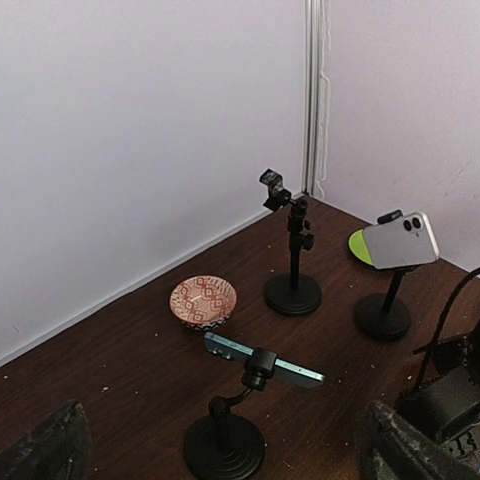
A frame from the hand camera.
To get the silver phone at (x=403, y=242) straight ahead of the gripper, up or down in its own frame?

down

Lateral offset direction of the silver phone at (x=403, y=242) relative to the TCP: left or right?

right

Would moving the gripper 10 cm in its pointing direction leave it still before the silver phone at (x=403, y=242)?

yes

